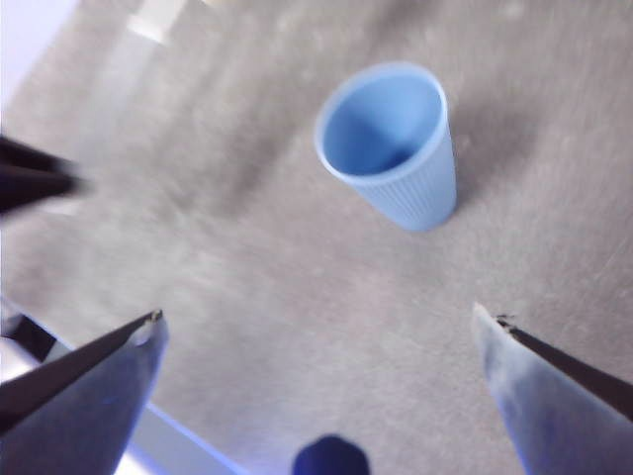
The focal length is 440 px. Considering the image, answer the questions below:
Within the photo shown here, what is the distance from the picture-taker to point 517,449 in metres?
0.110

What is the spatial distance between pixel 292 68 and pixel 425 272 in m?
0.278

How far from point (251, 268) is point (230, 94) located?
0.726ft

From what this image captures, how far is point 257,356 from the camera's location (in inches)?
14.32

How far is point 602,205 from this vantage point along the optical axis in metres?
0.298

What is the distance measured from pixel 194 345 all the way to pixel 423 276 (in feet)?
0.689

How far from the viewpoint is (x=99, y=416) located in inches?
3.70

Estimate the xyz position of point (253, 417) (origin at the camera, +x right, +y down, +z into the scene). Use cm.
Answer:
(-5.4, 13.9, 34.4)

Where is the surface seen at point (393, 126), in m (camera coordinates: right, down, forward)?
(0.049, -0.079, 0.320)

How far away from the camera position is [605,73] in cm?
33.2

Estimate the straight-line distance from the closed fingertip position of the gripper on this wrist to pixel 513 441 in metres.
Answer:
0.058

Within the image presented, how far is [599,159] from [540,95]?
0.235 ft

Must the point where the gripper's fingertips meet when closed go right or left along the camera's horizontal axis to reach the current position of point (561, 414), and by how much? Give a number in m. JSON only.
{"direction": "right", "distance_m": 0.049}

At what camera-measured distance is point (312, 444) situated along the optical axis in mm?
148

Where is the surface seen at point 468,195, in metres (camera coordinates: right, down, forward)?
(0.110, -0.031, 0.341)

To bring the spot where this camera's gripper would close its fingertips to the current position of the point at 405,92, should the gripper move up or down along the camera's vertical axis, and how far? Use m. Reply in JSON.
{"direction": "up", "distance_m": 0.117}

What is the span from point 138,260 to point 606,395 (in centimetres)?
45.4

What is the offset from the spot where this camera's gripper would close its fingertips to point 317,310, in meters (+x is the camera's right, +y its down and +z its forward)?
(-0.005, 0.034, 0.224)

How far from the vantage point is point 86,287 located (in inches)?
19.05

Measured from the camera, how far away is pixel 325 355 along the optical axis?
1.113 feet

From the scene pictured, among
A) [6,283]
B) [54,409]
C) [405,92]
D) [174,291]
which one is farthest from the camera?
[6,283]

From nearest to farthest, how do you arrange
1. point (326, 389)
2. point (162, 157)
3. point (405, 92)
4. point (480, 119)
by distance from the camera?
point (405, 92)
point (326, 389)
point (480, 119)
point (162, 157)

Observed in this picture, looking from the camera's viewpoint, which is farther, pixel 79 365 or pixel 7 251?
pixel 7 251

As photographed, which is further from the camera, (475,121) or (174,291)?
(174,291)

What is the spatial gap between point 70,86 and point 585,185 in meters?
0.696

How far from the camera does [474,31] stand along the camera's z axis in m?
0.399

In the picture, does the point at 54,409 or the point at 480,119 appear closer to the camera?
the point at 54,409
